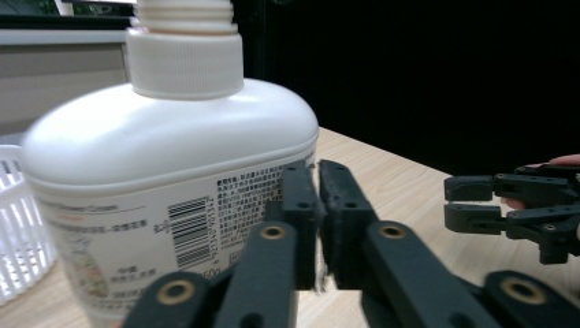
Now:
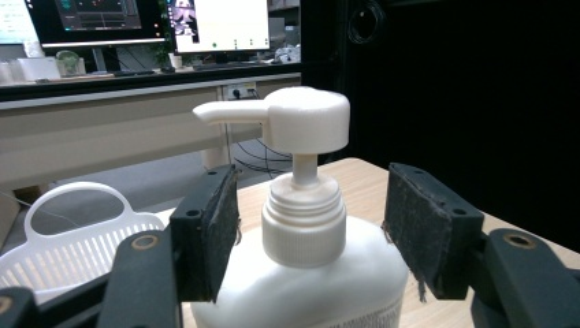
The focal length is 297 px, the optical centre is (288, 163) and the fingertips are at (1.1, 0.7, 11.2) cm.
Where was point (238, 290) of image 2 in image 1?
[97, 132]
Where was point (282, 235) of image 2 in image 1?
[153, 50]
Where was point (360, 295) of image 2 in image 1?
[258, 137]
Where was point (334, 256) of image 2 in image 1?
[226, 91]
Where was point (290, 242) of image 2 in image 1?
[164, 57]
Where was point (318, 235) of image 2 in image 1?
[201, 47]
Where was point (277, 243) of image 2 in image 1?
[147, 66]
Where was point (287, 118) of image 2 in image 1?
out of view
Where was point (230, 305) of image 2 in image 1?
[83, 145]
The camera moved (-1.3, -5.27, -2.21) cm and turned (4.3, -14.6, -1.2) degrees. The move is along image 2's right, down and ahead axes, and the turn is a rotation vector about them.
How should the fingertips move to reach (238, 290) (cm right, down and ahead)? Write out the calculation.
Match in image 1: (97, 132)
Lens distortion: small
Without the rotation = (97, 132) rotated by (-4.3, 14.6, 1.2) degrees = (192, 154)
Parallax in y = 154 - 290 = -136 px
Pixels from centre = 154 - 163 = -9 px
Depth = (focal length * move down - pixels from centre * move ahead) / parallax = (297 * (-5.27) - (-9) * (-2.21)) / (-136) = (-1565.19 - 19.89) / (-136) = -1585.08 / (-136) = 11.7 cm
Right of the camera = (x - centre x) * depth / focal length = (238 - 288) * 11.7 / 297 = -2.0 cm
Down from the camera = (y - centre y) * depth / focal length = (290 - 163) * 11.7 / 297 = 5.0 cm
From the fingertips = (right, down, depth) - fingertips = (-2.0, 5.0, 11.7) - (1.1, 0.7, 11.2) = (-3.1, 4.3, 0.5) cm
Between the fingers? no
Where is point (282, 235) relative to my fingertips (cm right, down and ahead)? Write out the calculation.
Match in image 1: (153, 50)
Lens distortion: small
Without the rotation = (153, 50) rotated by (-4.3, 14.6, 1.2) degrees = (240, 80)
Parallax in y = 80 - 235 = -155 px
Pixels from centre = 80 - 163 = -83 px
Depth = (focal length * move down - pixels from centre * move ahead) / parallax = (297 * (-5.27) - (-83) * (-2.21)) / (-155) = (-1565.19 - 183.43) / (-155) = -1748.62 / (-155) = 11.3 cm
Right of the camera = (x - centre x) * depth / focal length = (282 - 288) * 11.3 / 297 = -0.2 cm
Down from the camera = (y - centre y) * depth / focal length = (235 - 163) * 11.3 / 297 = 2.7 cm
From the fingertips = (right, down, depth) - fingertips = (-0.2, 2.7, 11.3) - (1.1, 0.7, 11.2) = (-1.3, 2.0, 0.1) cm
Between the fingers? no
